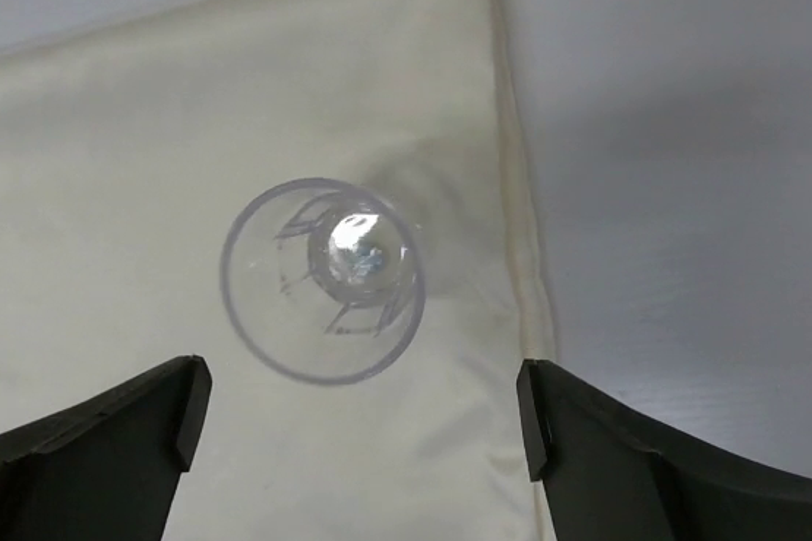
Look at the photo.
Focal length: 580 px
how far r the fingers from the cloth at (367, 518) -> Approximately 14.5 cm.
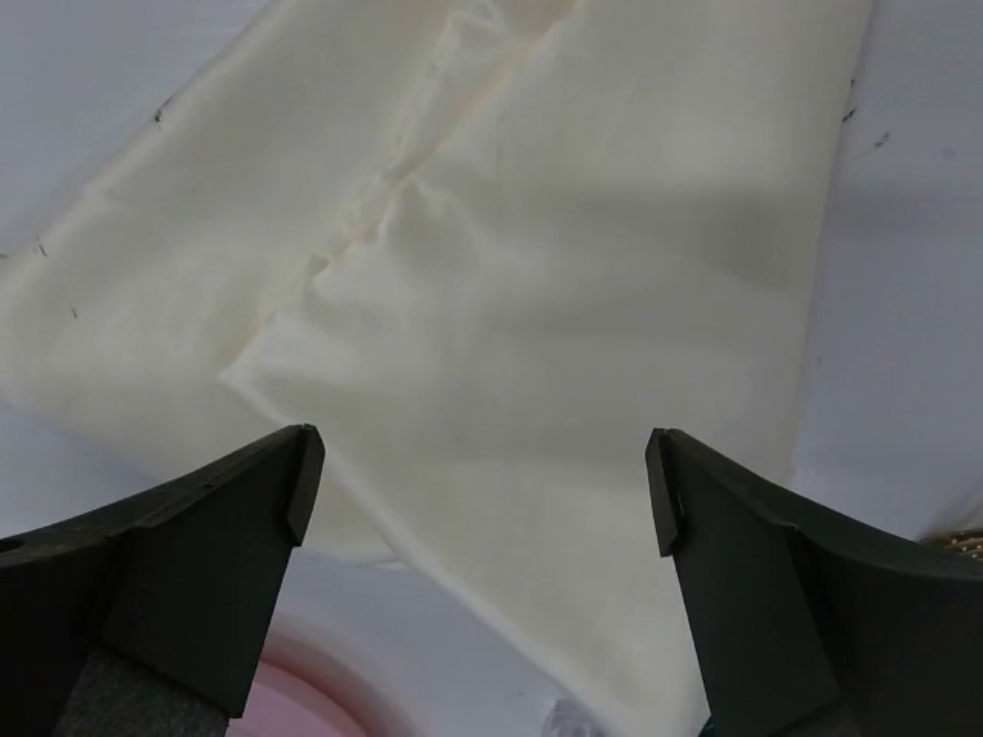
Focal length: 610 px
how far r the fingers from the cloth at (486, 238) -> Approximately 9.5 cm.
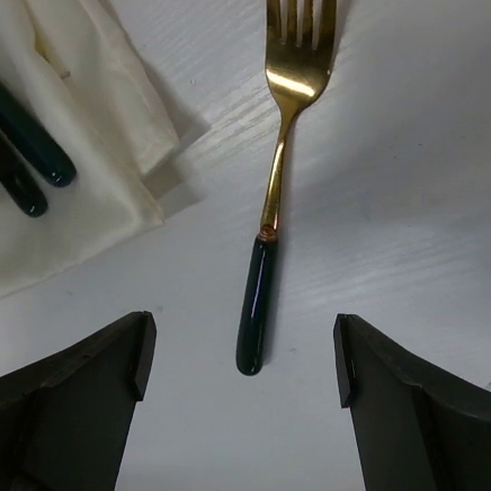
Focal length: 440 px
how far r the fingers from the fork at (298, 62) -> Approximately 9.2 cm.
